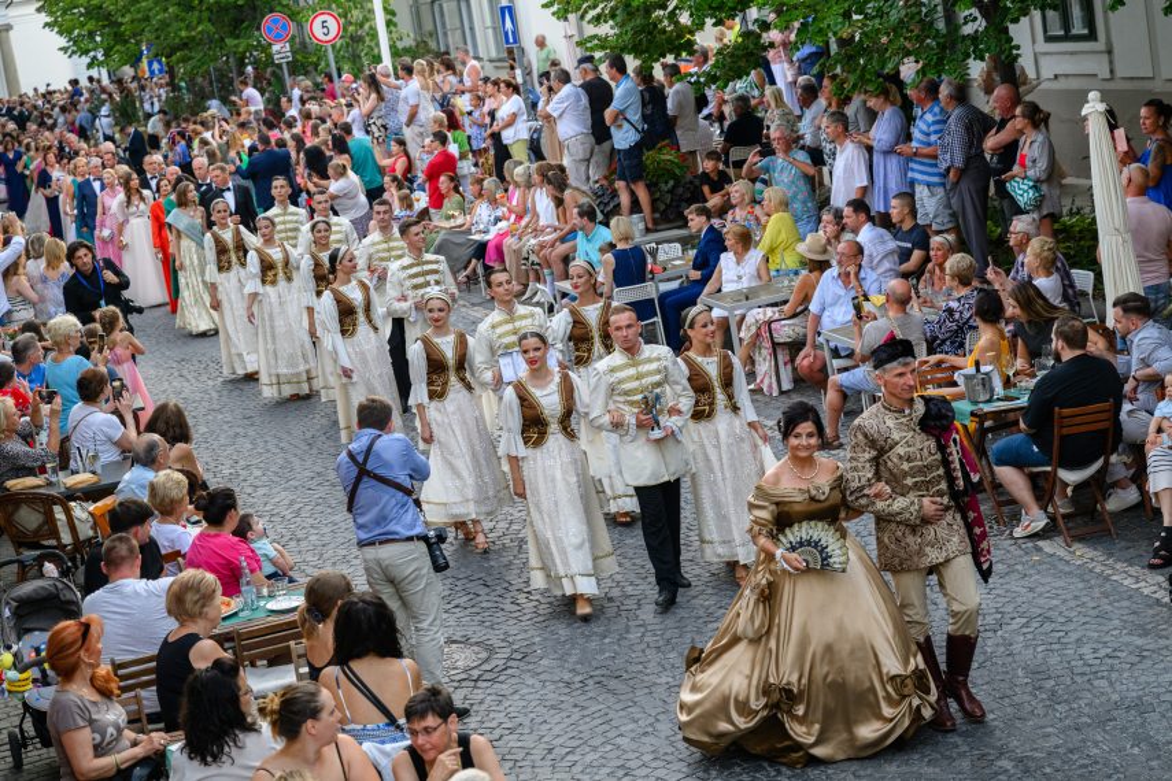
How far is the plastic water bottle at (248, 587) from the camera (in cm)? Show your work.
Opposite edges: (244, 557), (247, 611)
Real span ≈ 29.5 cm
Span in the image = sqrt((247 - 244)^2 + (611 - 557)^2) = 54 px
Focal length ≈ 1780 px
Depth = focal length * real span / span in the image = 1780 * 29.5 / 54 = 972.4 cm
